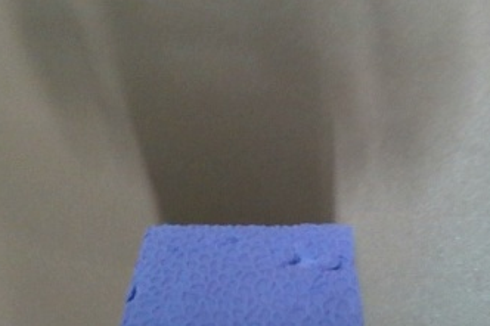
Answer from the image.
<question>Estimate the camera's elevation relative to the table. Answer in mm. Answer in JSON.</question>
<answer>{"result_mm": 182}</answer>
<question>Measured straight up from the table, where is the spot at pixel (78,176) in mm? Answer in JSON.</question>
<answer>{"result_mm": 0}</answer>
